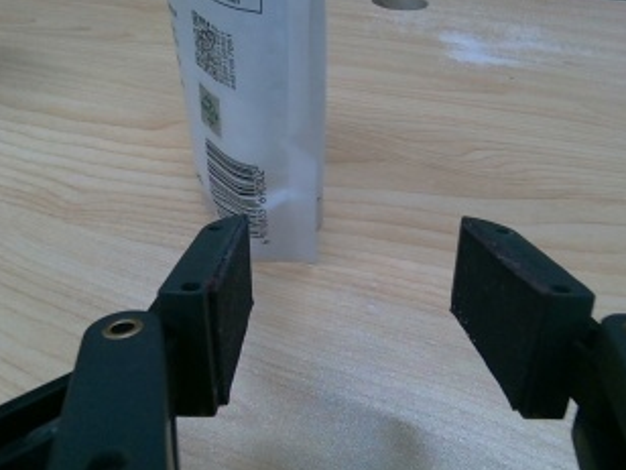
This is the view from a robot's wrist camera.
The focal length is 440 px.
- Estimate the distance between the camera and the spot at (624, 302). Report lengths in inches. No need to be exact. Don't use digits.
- six inches
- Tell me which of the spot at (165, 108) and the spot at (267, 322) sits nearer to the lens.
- the spot at (267, 322)
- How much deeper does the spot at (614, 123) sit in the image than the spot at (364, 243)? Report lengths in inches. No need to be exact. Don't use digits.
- three inches
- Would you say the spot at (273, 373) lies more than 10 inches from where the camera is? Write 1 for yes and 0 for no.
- 0
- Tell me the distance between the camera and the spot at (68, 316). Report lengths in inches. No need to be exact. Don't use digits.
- six inches
